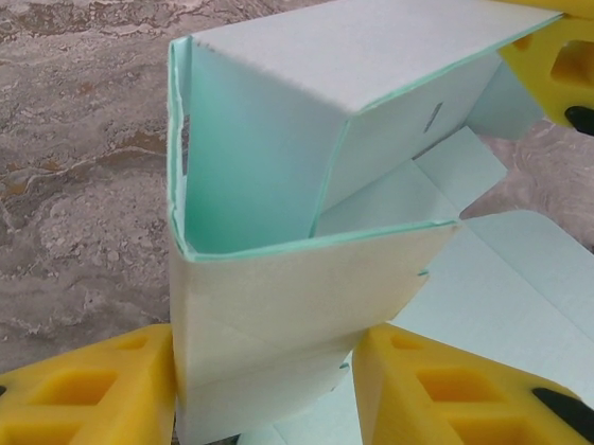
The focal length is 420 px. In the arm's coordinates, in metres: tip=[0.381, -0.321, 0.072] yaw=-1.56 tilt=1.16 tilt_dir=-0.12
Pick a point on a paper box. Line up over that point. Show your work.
Paper box: pixel (265, 148)
Going straight down, the gripper lands at: (265, 347)
Gap right in the picture ≈ -0.012 m
Gap up in the picture ≈ 0.020 m
Picture right, in the arm's axes = (cos(yaw), sin(yaw)) = (cos(-1.56), sin(-1.56)) = (0.011, -1.000)
Picture up, in the arm's axes = (-sin(yaw), cos(yaw)) = (1.000, 0.011)
Move = gap right × picture right + gap up × picture up = -0.012 × (0.011, -1.000) + 0.020 × (1.000, 0.011) = (0.020, 0.012) m
Target = tip + move = (0.381, -0.321) + (0.020, 0.012) = (0.401, -0.309) m
Length of the move = √(0.020² + 0.012²) = 0.023 m
Lined up already (within 0.02 m)? 0.023 ≥ 0.02, so no
